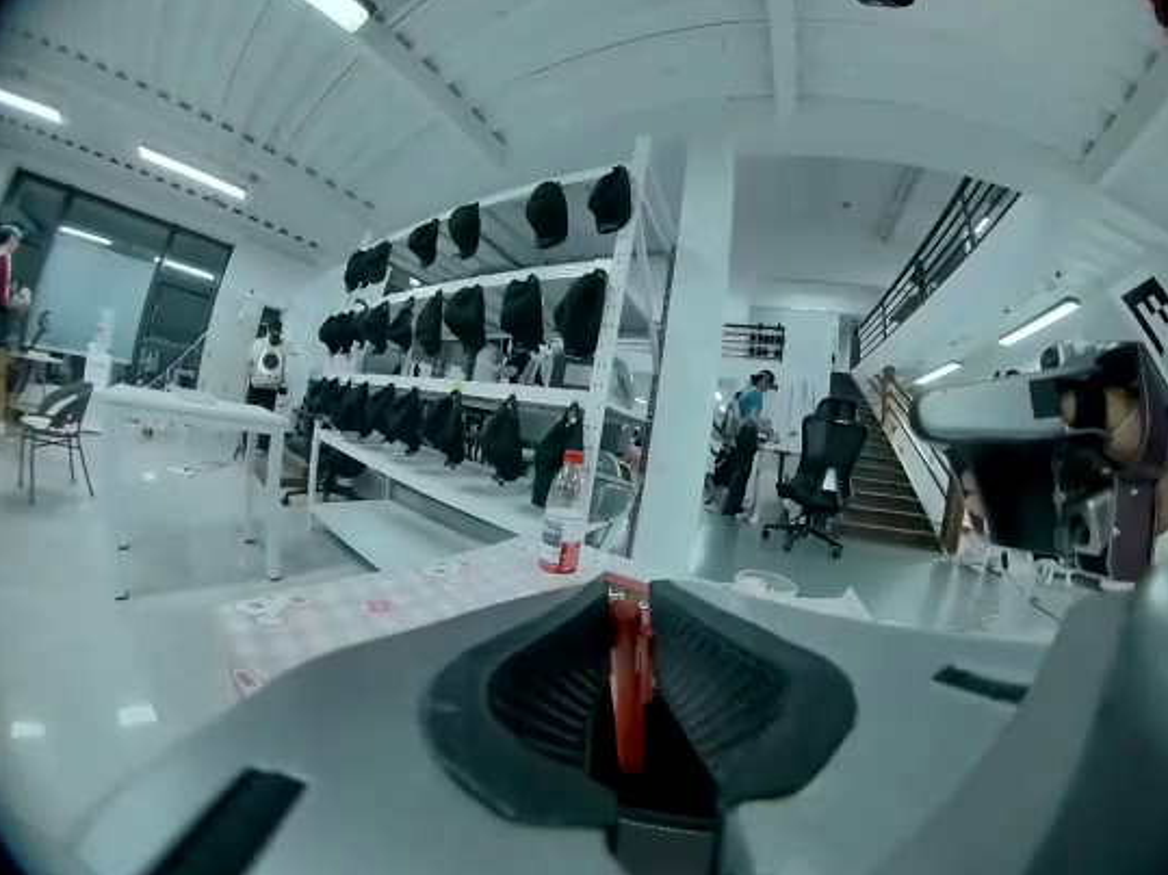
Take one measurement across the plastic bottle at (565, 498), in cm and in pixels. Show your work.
Actual span ≈ 19.0 cm
Edge pixels: (559, 573), (569, 452)
Apparent span = sqrt((569 - 559)^2 + (573 - 452)^2) = 121 px
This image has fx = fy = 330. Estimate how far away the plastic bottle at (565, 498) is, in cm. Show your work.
Depth = focal length * actual span / apparent span = 330 * 19.0 / 121 = 51.8 cm
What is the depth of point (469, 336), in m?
1.09
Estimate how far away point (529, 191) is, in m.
1.13
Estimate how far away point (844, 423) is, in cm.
207.8
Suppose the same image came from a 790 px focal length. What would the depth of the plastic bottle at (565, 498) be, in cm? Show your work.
Depth = focal length * actual span / apparent span = 790 * 19.0 / 121 = 124.0 cm
